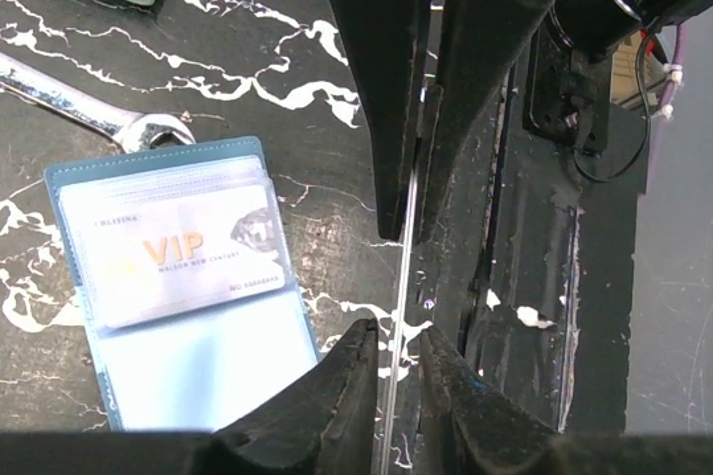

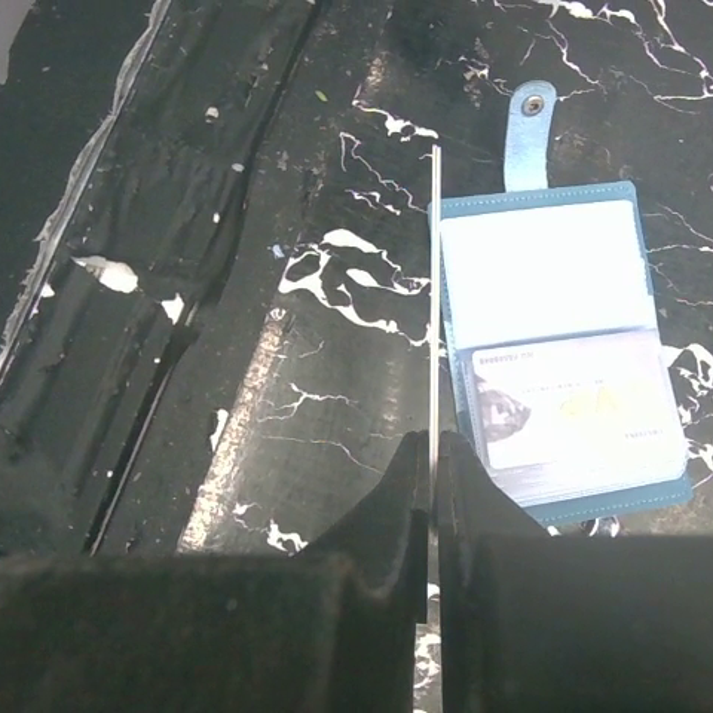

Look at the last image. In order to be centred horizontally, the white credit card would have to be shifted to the left.
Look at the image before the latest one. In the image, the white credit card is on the left.
